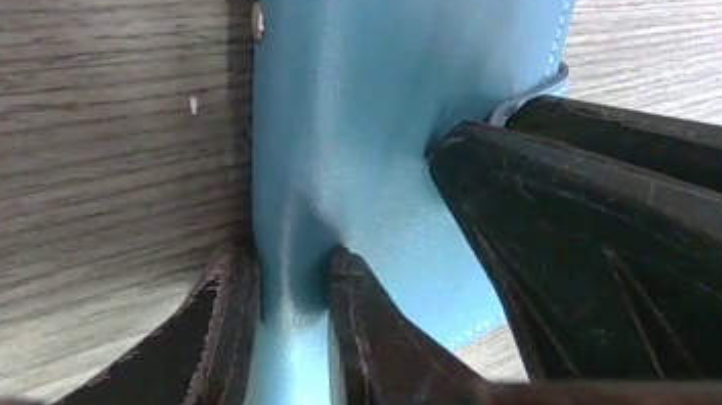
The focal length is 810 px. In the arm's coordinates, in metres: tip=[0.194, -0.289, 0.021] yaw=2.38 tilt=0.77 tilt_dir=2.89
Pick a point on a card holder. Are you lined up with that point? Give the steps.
Card holder: at (418, 1)
Going straight down, the gripper lands at: (290, 268)
Offset right in the image ≈ 0.020 m
Offset up in the image ≈ 0.049 m
Image right, in the arm's axes = (cos(yaw), sin(yaw)) = (cos(2.38), sin(2.38)) = (-0.724, 0.690)
Image up, in the arm's axes = (-sin(yaw), cos(yaw)) = (-0.690, -0.724)
Move = offset right × image right + offset up × image up = 0.020 × (-0.724, 0.690) + 0.049 × (-0.690, -0.724) = (-0.048, -0.022) m
Goal = tip + move = (0.194, -0.289) + (-0.048, -0.022) = (0.146, -0.311) m
Distance to move = √((-0.048)² + (-0.022)²) = 0.053 m
Lined up (within 0.02 m)? 0.053 ≥ 0.02, so no
